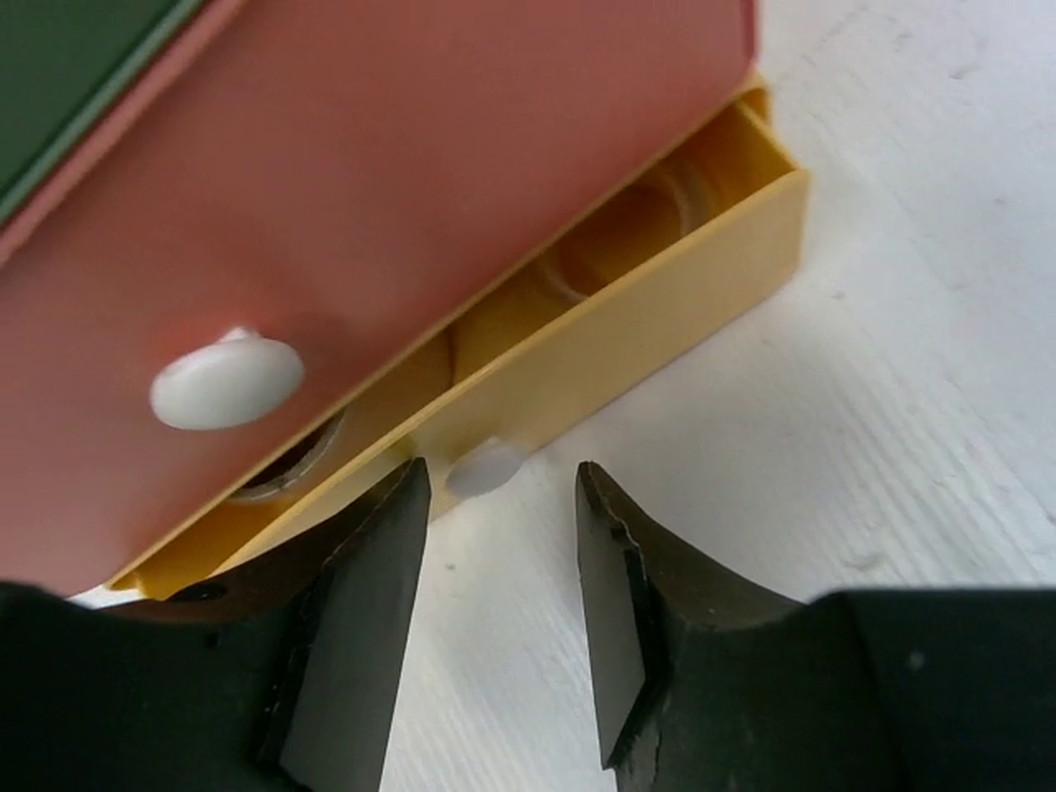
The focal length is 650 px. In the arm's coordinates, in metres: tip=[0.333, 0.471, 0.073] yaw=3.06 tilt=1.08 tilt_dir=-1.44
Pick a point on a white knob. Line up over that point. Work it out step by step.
White knob: pixel (233, 380)
Going straight down, the gripper lands at: (565, 484)
Gap right in the picture ~ -0.011 m
Gap up in the picture ~ 0.011 m
Picture right, in the arm's axes = (cos(yaw), sin(yaw)) = (cos(3.06), sin(3.06)) = (-0.997, 0.082)
Picture up, in the arm's axes = (-sin(yaw), cos(yaw)) = (-0.082, -0.997)
Move = gap right * picture right + gap up * picture up = -0.011 * (-0.997, 0.082) + 0.011 * (-0.082, -0.997) = (0.010, -0.012) m
Target = tip + move = (0.333, 0.471) + (0.010, -0.012) = (0.343, 0.459) m
Length of the move = sqrt(0.010**2 + (-0.012)**2) = 0.016 m
Lined up to begin with (within 0.02 m)? 0.016 < 0.02, so yes
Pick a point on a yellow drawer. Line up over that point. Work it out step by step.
Yellow drawer: pixel (698, 240)
Going straight down, the gripper lands at: (565, 484)
Gap right in the picture ~ 0.047 m
Gap up in the picture ~ 0.046 m
Picture right, in the arm's axes = (cos(yaw), sin(yaw)) = (cos(3.06), sin(3.06)) = (-0.997, 0.082)
Picture up, in the arm's axes = (-sin(yaw), cos(yaw)) = (-0.082, -0.997)
Move = gap right * picture right + gap up * picture up = 0.047 * (-0.997, 0.082) + 0.046 * (-0.082, -0.997) = (-0.051, -0.042) m
Target = tip + move = (0.333, 0.471) + (-0.051, -0.042) = (0.282, 0.429) m
Length of the move = sqrt((-0.051)**2 + (-0.042)**2) = 0.066 m
Lined up to begin with (within 0.02 m)? 0.066 >= 0.02, so no
